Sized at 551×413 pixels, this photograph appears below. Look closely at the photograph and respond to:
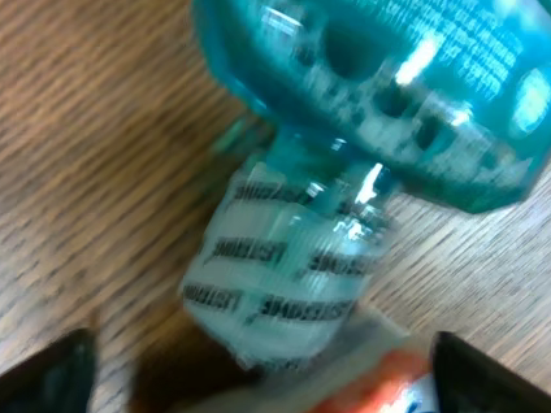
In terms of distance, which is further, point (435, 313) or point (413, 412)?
point (435, 313)

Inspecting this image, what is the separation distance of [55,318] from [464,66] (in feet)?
0.32

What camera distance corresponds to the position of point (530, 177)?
0.08 m

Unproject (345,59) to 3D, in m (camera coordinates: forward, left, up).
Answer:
(0.063, -0.010, 0.022)

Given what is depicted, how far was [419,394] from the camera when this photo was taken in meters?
0.09

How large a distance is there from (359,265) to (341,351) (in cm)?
3.6

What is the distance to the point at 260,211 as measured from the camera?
70 millimetres

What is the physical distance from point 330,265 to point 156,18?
0.205 ft

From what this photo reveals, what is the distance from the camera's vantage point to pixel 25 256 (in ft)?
0.29

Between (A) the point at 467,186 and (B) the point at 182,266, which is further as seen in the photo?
(B) the point at 182,266

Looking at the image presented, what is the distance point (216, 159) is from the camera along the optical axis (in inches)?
3.78

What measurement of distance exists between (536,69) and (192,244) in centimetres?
7.6

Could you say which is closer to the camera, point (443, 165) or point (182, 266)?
point (443, 165)

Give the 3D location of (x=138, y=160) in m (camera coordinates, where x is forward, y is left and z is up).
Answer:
(0.092, 0.030, 0.010)

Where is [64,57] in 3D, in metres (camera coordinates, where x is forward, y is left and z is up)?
(0.084, 0.043, 0.030)

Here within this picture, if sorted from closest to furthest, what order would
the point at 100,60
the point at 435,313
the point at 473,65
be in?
the point at 473,65 → the point at 100,60 → the point at 435,313

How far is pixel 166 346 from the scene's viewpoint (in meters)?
0.10

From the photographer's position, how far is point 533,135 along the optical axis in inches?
2.92

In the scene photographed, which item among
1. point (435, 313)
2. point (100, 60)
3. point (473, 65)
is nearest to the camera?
point (473, 65)

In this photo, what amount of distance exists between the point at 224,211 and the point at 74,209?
0.122 feet

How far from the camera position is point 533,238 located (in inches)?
5.02

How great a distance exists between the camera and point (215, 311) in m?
0.07

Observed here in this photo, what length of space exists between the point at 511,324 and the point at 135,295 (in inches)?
4.39
